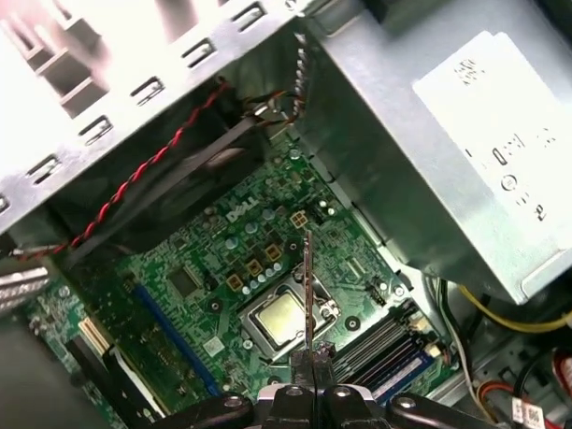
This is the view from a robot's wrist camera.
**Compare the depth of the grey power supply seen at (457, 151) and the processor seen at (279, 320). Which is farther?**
Probably the processor.

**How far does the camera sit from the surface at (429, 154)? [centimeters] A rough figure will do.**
About 14 cm from the camera.

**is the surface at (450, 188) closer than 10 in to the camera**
yes

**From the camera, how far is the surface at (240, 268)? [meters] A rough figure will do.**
Around 0.28 m.

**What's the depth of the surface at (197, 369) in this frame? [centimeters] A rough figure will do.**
That's 27 cm.

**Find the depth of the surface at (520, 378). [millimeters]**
Roughly 227 mm.

